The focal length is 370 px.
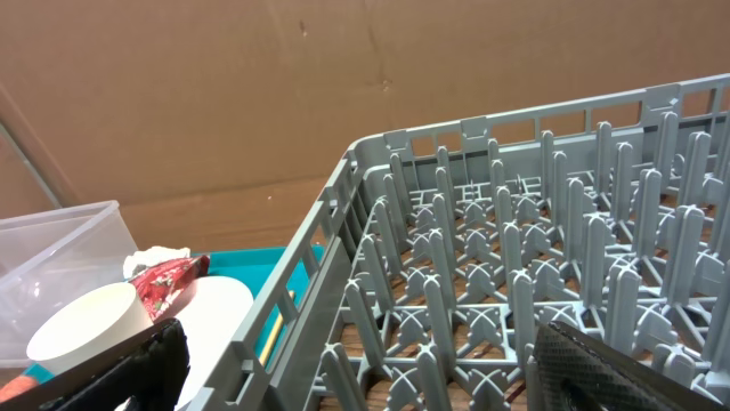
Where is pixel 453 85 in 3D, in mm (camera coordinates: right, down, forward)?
(137, -177, 550)

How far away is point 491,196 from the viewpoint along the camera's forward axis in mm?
447

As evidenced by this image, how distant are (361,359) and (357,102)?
1.377 ft

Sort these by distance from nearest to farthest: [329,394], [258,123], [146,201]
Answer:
[329,394] → [258,123] → [146,201]

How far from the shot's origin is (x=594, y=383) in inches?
2.85

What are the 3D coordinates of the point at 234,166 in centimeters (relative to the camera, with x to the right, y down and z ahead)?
(-24.4, -7.3, 71.0)

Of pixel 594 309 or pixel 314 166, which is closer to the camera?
pixel 594 309

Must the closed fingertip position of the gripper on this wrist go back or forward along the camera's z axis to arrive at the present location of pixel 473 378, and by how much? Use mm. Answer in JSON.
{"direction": "forward", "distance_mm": 145}

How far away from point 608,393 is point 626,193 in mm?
337

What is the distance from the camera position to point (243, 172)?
2.338 feet

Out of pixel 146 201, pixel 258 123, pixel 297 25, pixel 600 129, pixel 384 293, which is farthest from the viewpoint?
pixel 146 201

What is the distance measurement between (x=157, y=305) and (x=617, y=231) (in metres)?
0.466

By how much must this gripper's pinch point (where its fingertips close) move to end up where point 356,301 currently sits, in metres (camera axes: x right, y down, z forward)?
(-0.003, 0.030, 0.150)

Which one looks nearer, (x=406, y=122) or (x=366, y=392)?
(x=366, y=392)

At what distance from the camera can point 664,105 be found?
1.246ft

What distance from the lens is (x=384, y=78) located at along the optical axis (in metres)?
0.567

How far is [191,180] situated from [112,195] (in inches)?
9.04

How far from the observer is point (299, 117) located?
0.628 meters

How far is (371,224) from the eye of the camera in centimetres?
45.1

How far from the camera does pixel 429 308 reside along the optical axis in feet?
0.765

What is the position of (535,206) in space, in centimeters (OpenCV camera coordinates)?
(17.9, 0.2, 38.0)

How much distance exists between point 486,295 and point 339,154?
1.291 ft

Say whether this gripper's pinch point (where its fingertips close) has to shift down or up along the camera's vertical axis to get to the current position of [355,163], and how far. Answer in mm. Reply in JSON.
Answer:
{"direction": "up", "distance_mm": 84}

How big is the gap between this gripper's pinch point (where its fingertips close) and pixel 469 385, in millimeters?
189

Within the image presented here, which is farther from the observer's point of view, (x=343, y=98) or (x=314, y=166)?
(x=314, y=166)

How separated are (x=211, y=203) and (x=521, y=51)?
581 millimetres

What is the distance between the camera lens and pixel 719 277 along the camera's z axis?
0.851 feet
